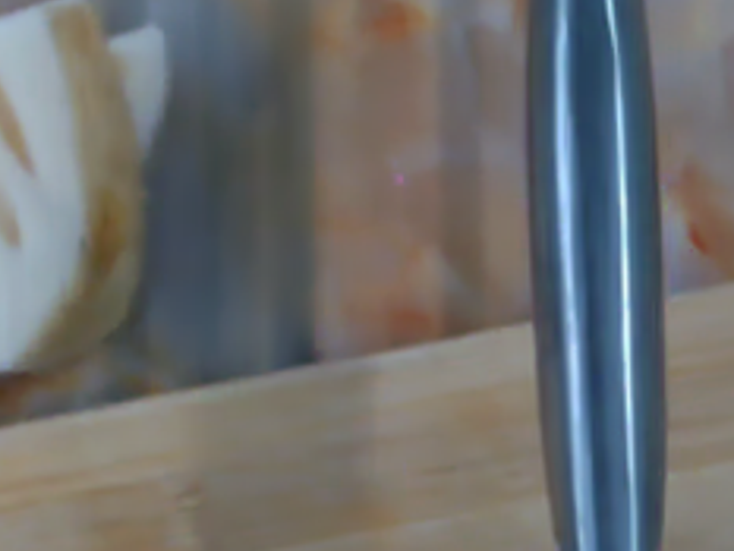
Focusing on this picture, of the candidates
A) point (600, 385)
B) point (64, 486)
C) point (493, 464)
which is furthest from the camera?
point (64, 486)

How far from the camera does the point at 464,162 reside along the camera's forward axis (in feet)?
1.123

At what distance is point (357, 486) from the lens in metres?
0.318

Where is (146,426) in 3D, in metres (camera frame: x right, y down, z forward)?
(-0.048, 0.034, 0.331)

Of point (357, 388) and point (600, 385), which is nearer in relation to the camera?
point (600, 385)

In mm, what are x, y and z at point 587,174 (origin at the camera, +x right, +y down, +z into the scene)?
(25, -12, 162)

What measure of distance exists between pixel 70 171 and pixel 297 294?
0.057 metres

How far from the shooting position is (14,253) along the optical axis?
32.6 cm

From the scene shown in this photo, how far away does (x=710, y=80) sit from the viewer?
13.07 inches

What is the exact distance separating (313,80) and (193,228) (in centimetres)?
4.5

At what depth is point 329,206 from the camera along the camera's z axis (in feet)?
1.142

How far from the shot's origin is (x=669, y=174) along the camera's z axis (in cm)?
33.1

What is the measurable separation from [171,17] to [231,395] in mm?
97

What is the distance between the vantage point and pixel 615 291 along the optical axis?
16.2cm

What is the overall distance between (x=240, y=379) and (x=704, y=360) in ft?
0.342

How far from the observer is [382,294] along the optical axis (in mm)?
341

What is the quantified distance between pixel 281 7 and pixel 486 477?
126 mm

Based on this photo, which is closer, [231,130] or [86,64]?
[86,64]

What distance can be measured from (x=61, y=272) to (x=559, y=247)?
185 mm

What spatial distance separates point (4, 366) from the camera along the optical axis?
33.3 centimetres

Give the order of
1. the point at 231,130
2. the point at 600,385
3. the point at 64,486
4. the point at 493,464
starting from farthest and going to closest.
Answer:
the point at 231,130 > the point at 64,486 > the point at 493,464 > the point at 600,385

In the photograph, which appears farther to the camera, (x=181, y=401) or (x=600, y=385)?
(x=181, y=401)

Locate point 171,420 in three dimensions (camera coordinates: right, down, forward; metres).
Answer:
(-0.043, 0.033, 0.330)
